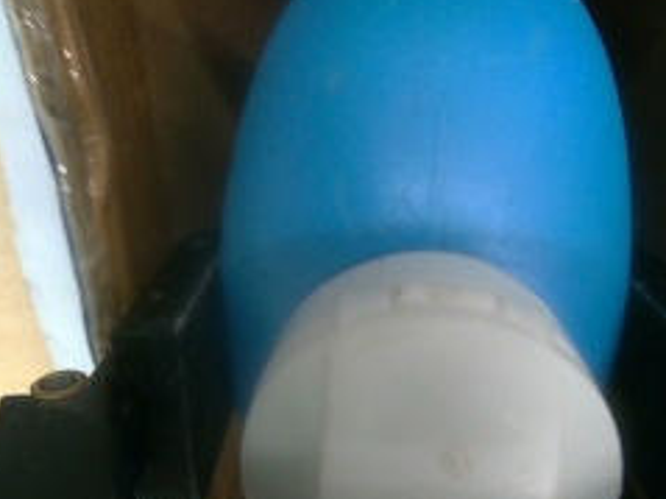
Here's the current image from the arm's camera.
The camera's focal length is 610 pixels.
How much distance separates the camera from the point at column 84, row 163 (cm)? Approx. 7.8 centimetres.
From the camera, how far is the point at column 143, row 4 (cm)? Approx. 9.4 centimetres.
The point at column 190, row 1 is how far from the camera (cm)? Approx. 11.6 centimetres.
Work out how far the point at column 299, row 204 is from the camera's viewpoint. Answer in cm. Approx. 7.6 centimetres.
